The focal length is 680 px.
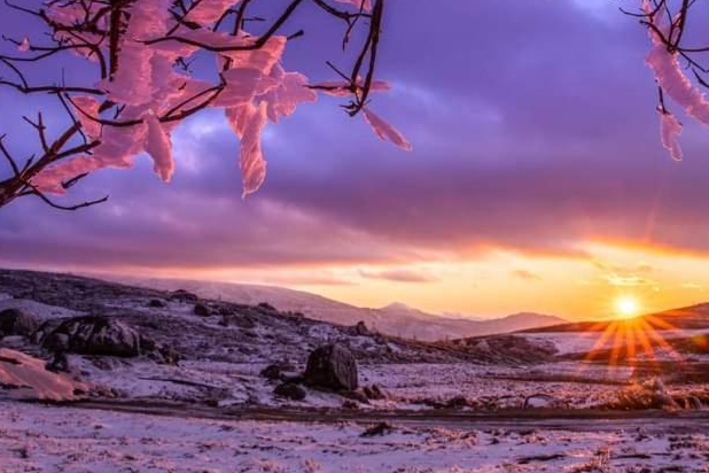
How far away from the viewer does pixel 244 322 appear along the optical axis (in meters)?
33.7

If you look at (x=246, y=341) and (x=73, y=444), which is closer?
(x=73, y=444)

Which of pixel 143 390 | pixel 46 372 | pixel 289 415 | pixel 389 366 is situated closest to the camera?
pixel 46 372

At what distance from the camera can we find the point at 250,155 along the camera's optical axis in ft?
4.12

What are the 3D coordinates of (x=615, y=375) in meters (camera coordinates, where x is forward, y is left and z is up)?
(28.70, -10.57, -5.61)

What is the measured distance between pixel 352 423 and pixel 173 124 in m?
11.0

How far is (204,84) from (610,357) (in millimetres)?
46109

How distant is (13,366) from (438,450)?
23.7ft

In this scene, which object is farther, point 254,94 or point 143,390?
point 143,390

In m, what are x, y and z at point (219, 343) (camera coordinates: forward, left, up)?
(28.24, 5.58, -4.38)

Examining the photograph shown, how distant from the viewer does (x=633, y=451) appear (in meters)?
7.56

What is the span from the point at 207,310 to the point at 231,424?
937 inches

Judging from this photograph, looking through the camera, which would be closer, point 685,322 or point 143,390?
point 143,390

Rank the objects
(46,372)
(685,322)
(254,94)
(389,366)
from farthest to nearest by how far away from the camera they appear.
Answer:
1. (685,322)
2. (389,366)
3. (46,372)
4. (254,94)

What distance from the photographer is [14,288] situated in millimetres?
38859

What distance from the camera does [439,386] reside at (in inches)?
864

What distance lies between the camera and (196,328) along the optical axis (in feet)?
101

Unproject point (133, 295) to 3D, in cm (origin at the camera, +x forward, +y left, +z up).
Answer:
(3976, 1297, -342)

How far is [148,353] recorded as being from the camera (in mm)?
20190

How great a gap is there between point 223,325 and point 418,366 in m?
9.42

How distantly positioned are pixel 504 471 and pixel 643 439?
112 inches

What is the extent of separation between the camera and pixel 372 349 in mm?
33376

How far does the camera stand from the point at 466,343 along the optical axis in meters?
45.1
